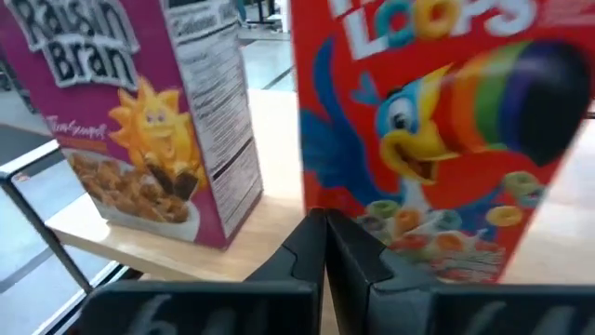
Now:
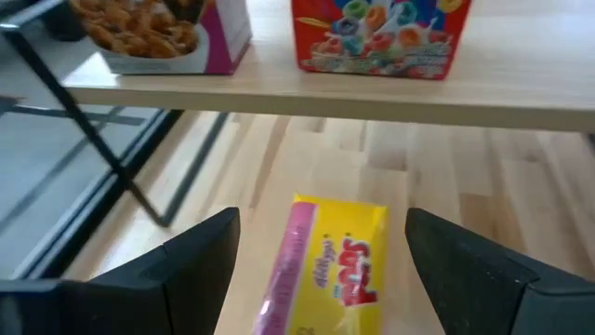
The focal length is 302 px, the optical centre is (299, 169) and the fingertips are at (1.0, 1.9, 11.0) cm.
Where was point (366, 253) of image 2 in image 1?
out of view
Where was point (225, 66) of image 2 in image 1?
[217, 241]
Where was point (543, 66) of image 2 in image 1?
out of view
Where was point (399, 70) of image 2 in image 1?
[436, 269]
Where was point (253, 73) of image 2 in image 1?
[251, 250]
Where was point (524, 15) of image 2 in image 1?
out of view
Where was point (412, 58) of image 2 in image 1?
[453, 261]
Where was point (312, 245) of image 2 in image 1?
out of view
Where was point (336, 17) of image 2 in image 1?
[357, 212]
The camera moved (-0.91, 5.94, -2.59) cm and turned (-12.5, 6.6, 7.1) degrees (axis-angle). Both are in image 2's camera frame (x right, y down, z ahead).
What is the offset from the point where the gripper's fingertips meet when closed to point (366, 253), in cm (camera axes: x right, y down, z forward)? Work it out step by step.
Match in image 1: out of view, so can't triangulate
Estimated depth: about 11.3 cm
Right of the camera = (x - centre x) * depth / focal length = (366 - 299) * 11.3 / 302 = 2.5 cm
Down from the camera = (y - centre y) * depth / focal length = (253 - 169) * 11.3 / 302 = 3.1 cm
From the fingertips = (right, down, depth) - fingertips = (2.5, 3.1, 11.3) - (1.0, 1.9, 11.0) = (1.5, 1.2, 0.3) cm
Between the fingers? maybe
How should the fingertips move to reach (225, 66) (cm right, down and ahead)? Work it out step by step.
Match in image 1: (217, 241)
Lens distortion: small
Without the rotation = (217, 241) rotated by (12.5, -6.6, -7.1) degrees = (187, 187)
Shift in y = 187 - 66 = 121 px
Pixels from centre = 187 - 169 = 18 px
Depth = (focal length * move down - pixels from centre * move ahead) / shift = (302 * 5.94 - 18 * (-2.59)) / 121 = (1793.88 - (-46.62)) / 121 = 1840.5 / 121 = 15.2 cm
Right of the camera = (x - centre x) * depth / focal length = (225 - 299) * 15.2 / 302 = -3.7 cm
Down from the camera = (y - centre y) * depth / focal length = (66 - 169) * 15.2 / 302 = -5.2 cm
From the fingertips = (right, down, depth) - fingertips = (-3.7, -5.2, 15.2) - (1.0, 1.9, 11.0) = (-4.7, -7.1, 4.2) cm
Between the fingers? no
